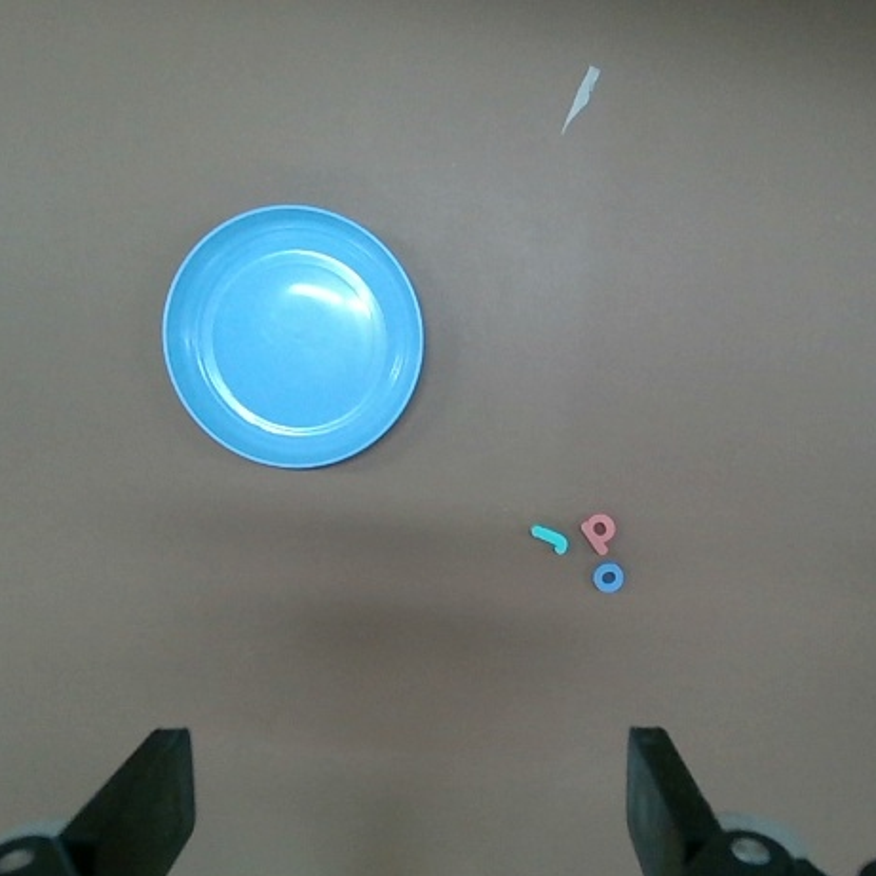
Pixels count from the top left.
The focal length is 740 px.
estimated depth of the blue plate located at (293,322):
0.583 m
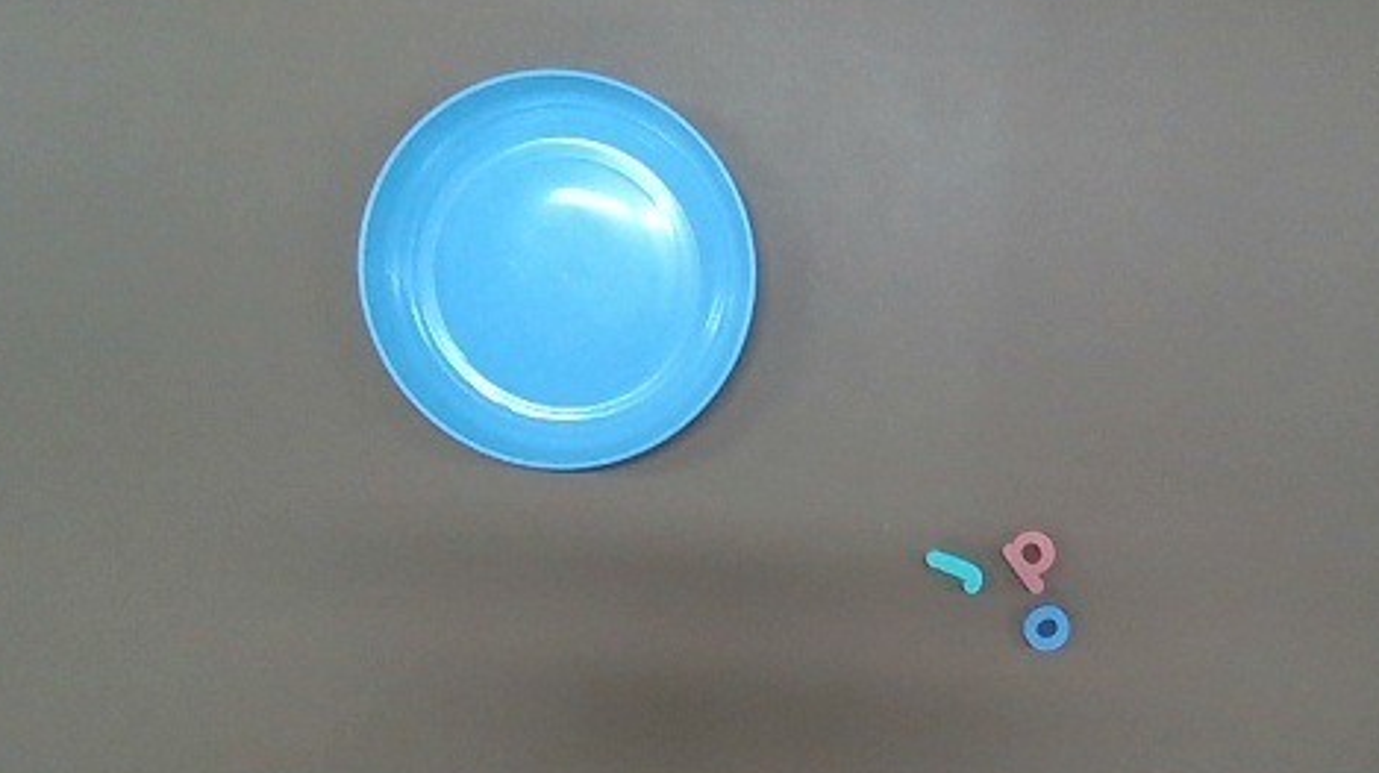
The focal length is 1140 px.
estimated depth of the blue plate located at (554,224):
0.590 m
